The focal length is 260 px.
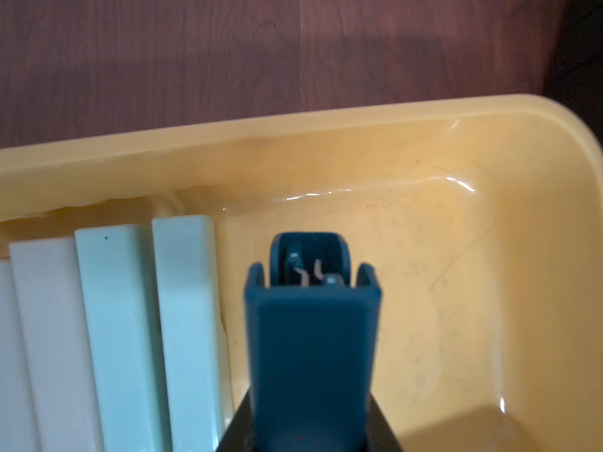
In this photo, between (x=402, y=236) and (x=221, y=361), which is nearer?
(x=221, y=361)

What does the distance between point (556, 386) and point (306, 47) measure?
27.3cm

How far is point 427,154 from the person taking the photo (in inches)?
6.35

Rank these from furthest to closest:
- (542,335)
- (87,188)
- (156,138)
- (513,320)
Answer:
(513,320)
(542,335)
(87,188)
(156,138)

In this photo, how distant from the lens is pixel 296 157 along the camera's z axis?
0.454 ft

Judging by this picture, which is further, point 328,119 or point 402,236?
point 402,236

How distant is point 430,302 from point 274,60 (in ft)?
0.65

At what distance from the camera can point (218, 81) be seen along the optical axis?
0.18 meters

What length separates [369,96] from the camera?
0.615 feet

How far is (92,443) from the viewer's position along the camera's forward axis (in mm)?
138

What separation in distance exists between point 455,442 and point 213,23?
0.33 meters

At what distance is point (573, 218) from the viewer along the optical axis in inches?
5.55

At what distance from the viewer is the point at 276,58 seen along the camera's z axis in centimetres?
18.2

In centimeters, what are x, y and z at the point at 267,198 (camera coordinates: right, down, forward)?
(-2.3, -1.7, 18.0)

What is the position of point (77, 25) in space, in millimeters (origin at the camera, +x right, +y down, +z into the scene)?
(-141, -119, 171)

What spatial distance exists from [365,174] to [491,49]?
0.468ft

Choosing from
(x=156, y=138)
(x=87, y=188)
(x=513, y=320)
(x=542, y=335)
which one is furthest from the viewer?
(x=513, y=320)

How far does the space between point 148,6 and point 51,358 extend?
20.2 cm

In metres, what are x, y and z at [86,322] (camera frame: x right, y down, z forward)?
(-0.110, 0.047, 0.139)

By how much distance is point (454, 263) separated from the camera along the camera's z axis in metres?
0.19

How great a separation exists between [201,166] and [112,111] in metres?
0.09

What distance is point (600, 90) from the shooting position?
15.7 cm

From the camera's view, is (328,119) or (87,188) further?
(87,188)
